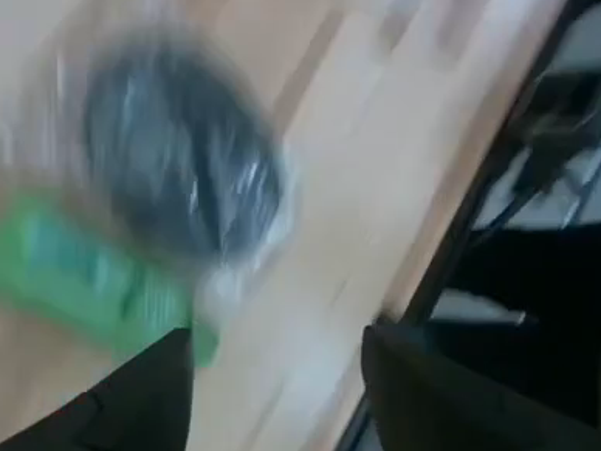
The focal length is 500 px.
The off-center distance of the bottle near column 84, row 273 from the gripper centerline is 7cm to the left.
Along where the gripper points, the separation between its tips and the bottle near column 84, row 273 is 7cm.
Moving straight along its axis, the tool tip reaches the level of the disc packet near column 182, row 163 after 10cm.
The left/right gap between the gripper fingers and the disc packet near column 182, row 163 measures 3cm to the left.
In the wrist view, the vertical jog that puts the tool tip in line with the disc packet near column 182, row 163 is 2cm up.
